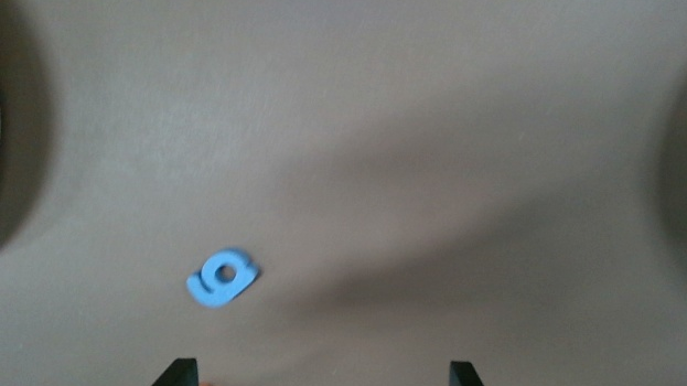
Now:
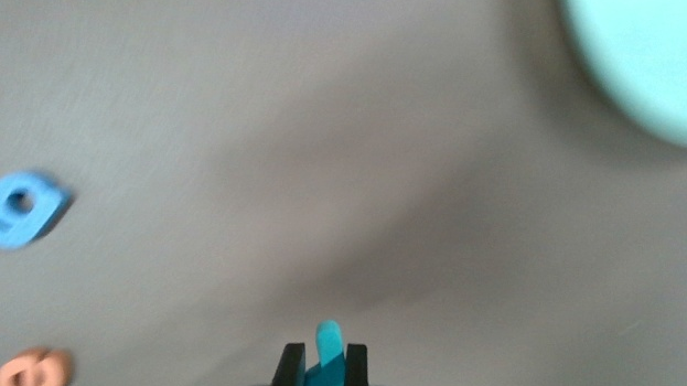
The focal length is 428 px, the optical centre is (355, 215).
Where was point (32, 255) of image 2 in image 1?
[219, 311]
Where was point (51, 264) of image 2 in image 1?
[231, 320]
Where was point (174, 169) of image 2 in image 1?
[342, 261]
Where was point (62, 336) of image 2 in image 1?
[226, 377]
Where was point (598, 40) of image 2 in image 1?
out of view
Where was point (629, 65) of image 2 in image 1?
out of view
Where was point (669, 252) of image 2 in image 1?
out of view
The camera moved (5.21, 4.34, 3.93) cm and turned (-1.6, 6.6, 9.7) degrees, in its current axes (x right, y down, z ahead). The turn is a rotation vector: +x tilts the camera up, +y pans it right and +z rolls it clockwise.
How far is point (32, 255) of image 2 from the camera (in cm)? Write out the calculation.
Match in image 1: (219, 311)
Lens distortion: small
Without the rotation = (219, 311) rotated by (1.6, -6.6, -9.7) degrees = (182, 329)
Disparity in x = 182 - 32 = 150 px
Pixels from centre = 182 - 355 = -173 px
Depth = (focal length * move right - pixels from centre * move ahead) / disparity = (428 * 5.21 - (-173) * 3.93) / 150 = (2229.88 - (-679.89)) / 150 = 2909.77 / 150 = 19.4 cm
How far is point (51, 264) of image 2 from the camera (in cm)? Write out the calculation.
Match in image 1: (231, 320)
Lens distortion: small
Without the rotation = (231, 320) rotated by (1.6, -6.6, -9.7) degrees = (196, 335)
Disparity in x = 196 - 51 = 145 px
Pixels from centre = 196 - 355 = -159 px
Depth = (focal length * move right - pixels from centre * move ahead) / disparity = (428 * 5.21 - (-159) * 3.93) / 145 = (2229.88 - (-624.87)) / 145 = 2854.75 / 145 = 19.7 cm
